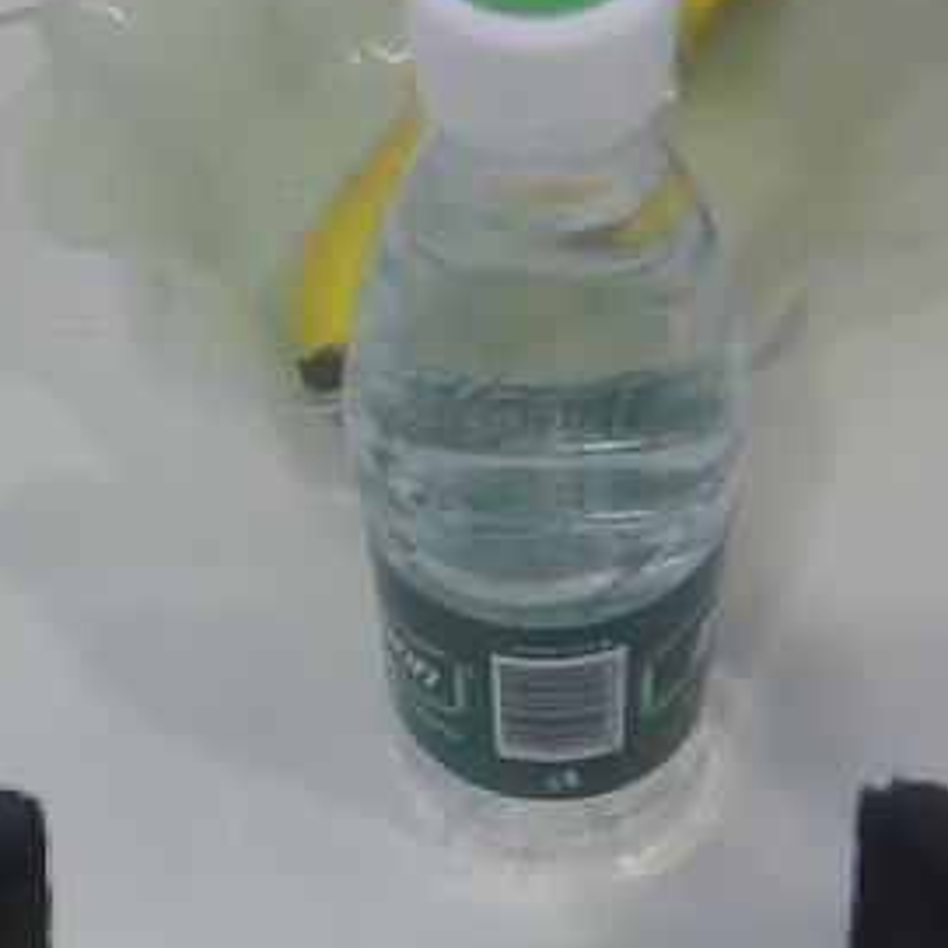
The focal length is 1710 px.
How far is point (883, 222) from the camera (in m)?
0.369
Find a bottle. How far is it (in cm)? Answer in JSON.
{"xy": [543, 372], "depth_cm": 22.7}
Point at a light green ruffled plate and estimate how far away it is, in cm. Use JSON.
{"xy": [225, 40], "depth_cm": 43.5}
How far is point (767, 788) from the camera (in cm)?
32.4
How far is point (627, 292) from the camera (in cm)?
22.4
